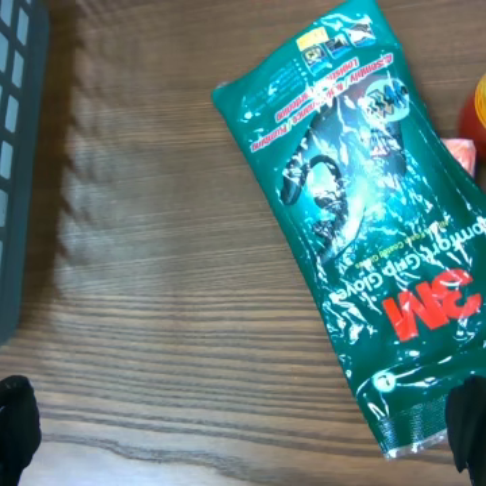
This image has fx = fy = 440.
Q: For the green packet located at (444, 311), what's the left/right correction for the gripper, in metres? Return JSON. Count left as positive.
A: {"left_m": -0.121}
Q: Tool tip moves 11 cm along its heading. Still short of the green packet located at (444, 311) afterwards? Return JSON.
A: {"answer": true}
